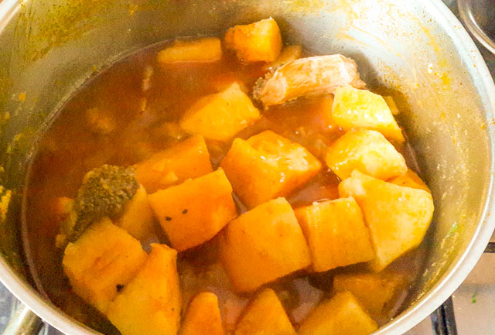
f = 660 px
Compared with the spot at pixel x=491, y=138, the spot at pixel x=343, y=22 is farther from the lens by 8 centimetres.
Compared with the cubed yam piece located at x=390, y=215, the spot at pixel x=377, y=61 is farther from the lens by 7 centimetres.
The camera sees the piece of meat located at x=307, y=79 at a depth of 37 centimetres.
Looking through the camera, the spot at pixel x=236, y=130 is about 36 centimetres away.
